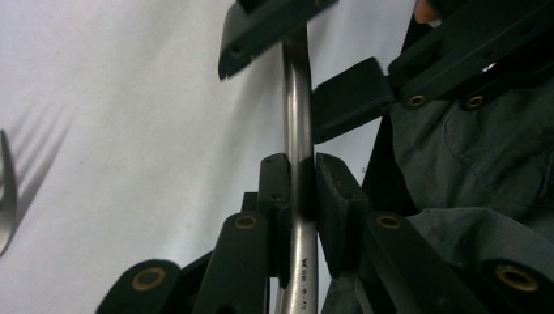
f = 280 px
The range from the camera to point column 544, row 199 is 22.4 centimeters.
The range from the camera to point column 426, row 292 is 4.5 centimeters.
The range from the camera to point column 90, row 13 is 13.1 centimeters.
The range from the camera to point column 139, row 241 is 13.4 centimeters.
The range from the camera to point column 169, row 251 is 13.8 centimeters.
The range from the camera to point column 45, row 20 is 12.6 centimeters.
